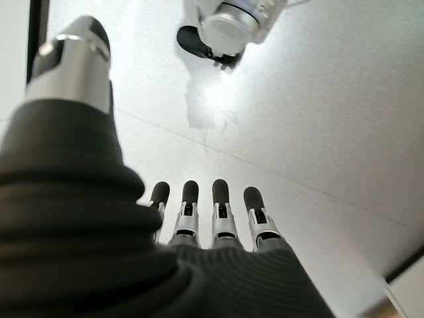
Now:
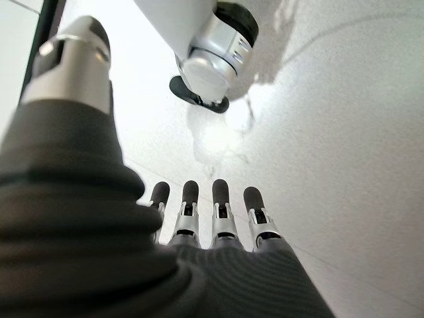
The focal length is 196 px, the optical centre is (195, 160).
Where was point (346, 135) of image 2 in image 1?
[357, 75]
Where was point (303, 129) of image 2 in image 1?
[315, 73]
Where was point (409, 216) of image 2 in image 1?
[408, 149]
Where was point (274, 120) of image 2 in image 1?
[287, 66]
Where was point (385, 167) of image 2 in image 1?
[391, 104]
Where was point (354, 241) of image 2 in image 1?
[356, 175]
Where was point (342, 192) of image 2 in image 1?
[348, 132]
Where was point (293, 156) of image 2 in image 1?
[304, 101]
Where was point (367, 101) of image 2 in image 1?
[378, 39]
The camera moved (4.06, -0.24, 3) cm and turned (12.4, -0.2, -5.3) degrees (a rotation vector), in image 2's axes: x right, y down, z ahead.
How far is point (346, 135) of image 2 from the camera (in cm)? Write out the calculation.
Same point in image 1: (357, 75)
Lens distortion: small
Corrected for the turn = (357, 75) rotated by (-12.4, 0.2, 5.3) degrees = (354, 136)
Shift in x = 354 − 346 = 8 px, too small to triangulate
Estimated depth ≈ 38.7 cm
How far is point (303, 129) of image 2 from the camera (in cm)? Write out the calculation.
Same point in image 1: (315, 73)
Lens distortion: small
Corrected for the turn = (315, 73) rotated by (-12.4, 0.2, 5.3) degrees = (314, 130)
Shift in x = 314 − 303 = 11 px
Pixels from centre = 314 − 195 = 119 px
Depth = (focal length × move right − pixels from centre × move ahead) / shift = (196 × 4.06 − 119 × 3) / 11 = (795.76 − 357) / 11 = 438.76 / 11 = 39.9 cm
